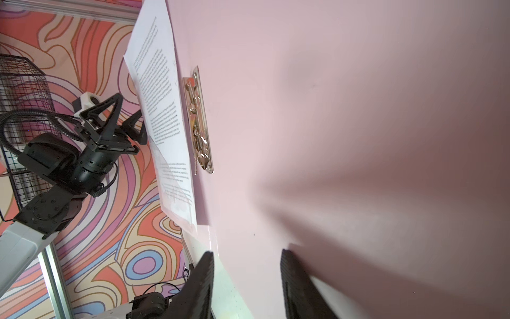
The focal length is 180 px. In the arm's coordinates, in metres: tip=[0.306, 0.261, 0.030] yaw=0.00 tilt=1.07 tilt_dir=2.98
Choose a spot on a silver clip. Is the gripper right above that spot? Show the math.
Silver clip: pixel (199, 133)
Spot straight below the gripper: (276, 245)
Offset right in the picture ≈ -0.110 m
Offset up in the picture ≈ 0.044 m
Picture right, in the arm's axes = (cos(yaw), sin(yaw)) = (cos(0.00), sin(0.00)) = (1.000, 0.000)
Picture up, in the arm's axes = (-sin(yaw), cos(yaw)) = (0.000, 1.000)
Move = offset right × picture right + offset up × picture up = -0.110 × (1.000, 0.000) + 0.044 × (0.000, 1.000) = (-0.110, 0.044) m
Goal = tip + move = (0.306, 0.261) + (-0.110, 0.044) = (0.196, 0.305) m
Distance to move = √((-0.110)² + 0.044²) = 0.118 m
Lined up (within 0.02 m)? 0.118 ≥ 0.02, so no
